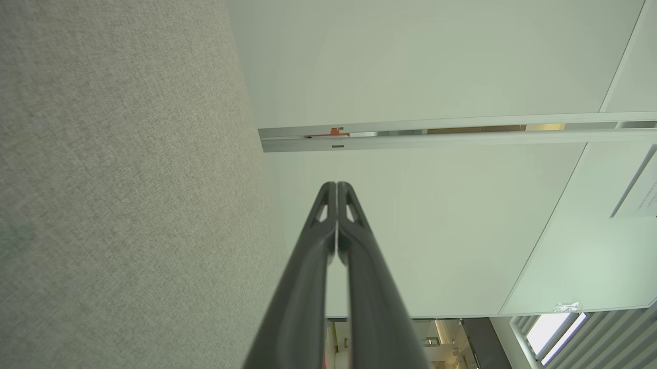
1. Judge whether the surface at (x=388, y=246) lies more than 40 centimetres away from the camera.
Yes.
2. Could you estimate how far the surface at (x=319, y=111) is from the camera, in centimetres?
71.3 centimetres.
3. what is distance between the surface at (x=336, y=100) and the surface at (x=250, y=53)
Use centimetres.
25.2 centimetres.
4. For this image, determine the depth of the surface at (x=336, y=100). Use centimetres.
69.1 centimetres.
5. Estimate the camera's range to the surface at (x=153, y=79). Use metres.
0.185 metres.
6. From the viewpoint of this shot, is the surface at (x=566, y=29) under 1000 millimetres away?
Yes.
